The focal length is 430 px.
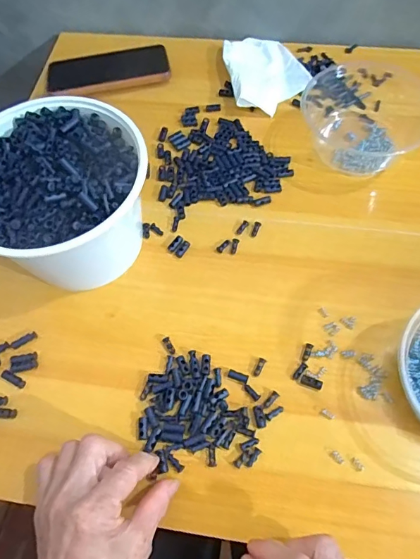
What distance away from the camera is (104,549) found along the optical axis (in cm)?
27.0

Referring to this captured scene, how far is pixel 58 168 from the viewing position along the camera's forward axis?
360 mm

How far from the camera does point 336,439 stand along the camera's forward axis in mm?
358

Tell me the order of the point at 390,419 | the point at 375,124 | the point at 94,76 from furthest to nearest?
the point at 94,76 → the point at 375,124 → the point at 390,419

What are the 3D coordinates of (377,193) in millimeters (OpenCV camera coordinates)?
(183, -93, 471)

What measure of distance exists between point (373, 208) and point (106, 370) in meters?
0.321

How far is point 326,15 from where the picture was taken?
22.23 inches

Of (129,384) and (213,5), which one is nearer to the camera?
(129,384)

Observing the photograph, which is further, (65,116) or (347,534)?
(65,116)

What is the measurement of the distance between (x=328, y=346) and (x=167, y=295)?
16.0 cm

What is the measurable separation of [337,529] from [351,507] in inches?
0.76

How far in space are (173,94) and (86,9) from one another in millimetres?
206

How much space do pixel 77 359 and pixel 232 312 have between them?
15.1cm

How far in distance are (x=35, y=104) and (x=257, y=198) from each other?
0.775ft

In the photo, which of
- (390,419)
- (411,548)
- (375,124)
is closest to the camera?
(411,548)

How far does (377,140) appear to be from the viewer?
0.498 metres

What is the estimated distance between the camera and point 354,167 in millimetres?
484

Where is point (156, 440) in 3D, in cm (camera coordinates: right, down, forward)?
(-4.5, 13.5, 36.1)

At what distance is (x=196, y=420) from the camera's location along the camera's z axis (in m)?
0.361

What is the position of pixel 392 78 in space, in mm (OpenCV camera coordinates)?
(231, -254, 545)

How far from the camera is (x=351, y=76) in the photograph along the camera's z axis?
0.549m

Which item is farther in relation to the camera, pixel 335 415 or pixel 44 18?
pixel 44 18

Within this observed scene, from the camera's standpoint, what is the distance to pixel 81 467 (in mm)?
298
